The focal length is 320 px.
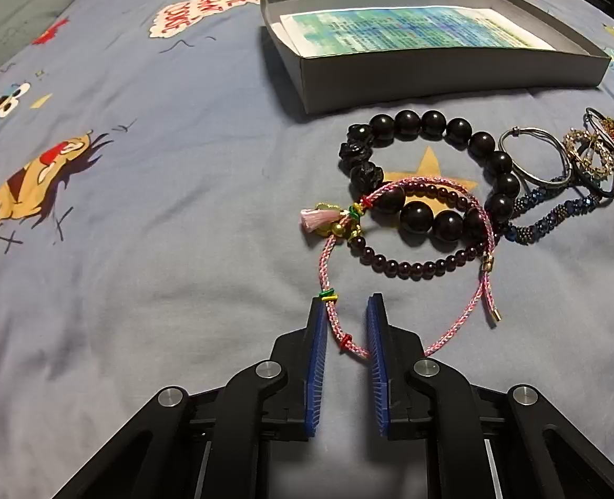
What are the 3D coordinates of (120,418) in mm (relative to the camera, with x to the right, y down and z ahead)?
(-76, 67, 100)

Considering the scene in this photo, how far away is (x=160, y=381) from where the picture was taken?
108mm

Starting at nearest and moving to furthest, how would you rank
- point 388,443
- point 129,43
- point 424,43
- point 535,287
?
point 388,443 → point 535,287 → point 424,43 → point 129,43

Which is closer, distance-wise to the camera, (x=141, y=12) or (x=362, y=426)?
(x=362, y=426)

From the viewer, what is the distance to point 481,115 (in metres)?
0.165

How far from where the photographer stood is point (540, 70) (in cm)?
16.4

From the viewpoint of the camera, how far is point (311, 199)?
14.3 centimetres

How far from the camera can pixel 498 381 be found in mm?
105

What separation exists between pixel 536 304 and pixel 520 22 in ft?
1.139

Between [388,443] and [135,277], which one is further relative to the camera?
[135,277]

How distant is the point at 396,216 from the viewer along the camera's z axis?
0.139 metres

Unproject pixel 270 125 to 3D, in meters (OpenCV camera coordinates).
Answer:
(-0.022, -0.070, 0.174)

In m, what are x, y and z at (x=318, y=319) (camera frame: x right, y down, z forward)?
(0.003, 0.023, 0.103)

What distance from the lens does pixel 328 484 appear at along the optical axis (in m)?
0.096

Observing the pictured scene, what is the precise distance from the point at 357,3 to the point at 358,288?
0.306 meters

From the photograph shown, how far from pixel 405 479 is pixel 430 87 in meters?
0.202

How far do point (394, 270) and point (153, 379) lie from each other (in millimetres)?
106

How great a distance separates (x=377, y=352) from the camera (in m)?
0.087

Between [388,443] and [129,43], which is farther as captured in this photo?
[129,43]

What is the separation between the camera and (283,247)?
13.2 centimetres

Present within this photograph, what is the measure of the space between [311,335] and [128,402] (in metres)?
0.082

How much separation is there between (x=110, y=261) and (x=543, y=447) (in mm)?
164

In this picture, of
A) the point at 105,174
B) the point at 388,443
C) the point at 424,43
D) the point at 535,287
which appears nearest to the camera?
the point at 388,443
